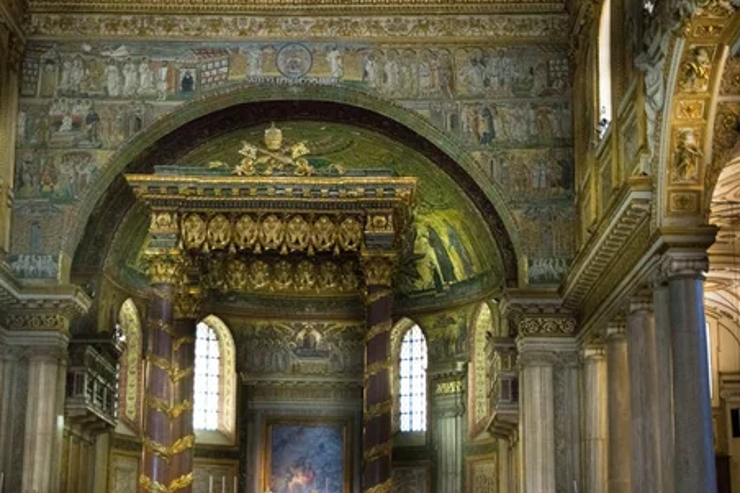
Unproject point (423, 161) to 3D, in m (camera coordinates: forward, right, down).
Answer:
(30.22, 1.19, -1.90)

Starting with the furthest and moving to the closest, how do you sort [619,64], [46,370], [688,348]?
[46,370], [619,64], [688,348]

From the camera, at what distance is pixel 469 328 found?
1389 inches

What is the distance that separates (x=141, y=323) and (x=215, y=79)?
27.6ft

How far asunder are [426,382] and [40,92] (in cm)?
1402

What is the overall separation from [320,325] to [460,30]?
1203 centimetres

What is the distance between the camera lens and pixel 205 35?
28.9m

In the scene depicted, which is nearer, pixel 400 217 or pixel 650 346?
pixel 650 346

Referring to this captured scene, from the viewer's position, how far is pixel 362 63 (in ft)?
94.9

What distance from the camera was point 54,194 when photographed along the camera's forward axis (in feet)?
92.2

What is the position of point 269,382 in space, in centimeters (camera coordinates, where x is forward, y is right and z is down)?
(3792, -283, 383)

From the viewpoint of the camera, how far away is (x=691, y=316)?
19439 millimetres

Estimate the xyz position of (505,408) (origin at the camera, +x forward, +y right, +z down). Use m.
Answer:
(28.99, 2.89, 3.47)

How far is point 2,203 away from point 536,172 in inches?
434

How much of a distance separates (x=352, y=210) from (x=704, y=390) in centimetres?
855

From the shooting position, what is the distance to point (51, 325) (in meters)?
27.6

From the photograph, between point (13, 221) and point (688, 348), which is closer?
point (688, 348)

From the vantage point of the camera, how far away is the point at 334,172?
26.6m

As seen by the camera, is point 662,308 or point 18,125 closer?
point 662,308

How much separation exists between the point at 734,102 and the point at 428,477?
19.0 meters

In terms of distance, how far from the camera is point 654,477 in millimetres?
21126

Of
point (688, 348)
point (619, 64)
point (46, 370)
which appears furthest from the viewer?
point (46, 370)

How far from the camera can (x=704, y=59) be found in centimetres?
1866
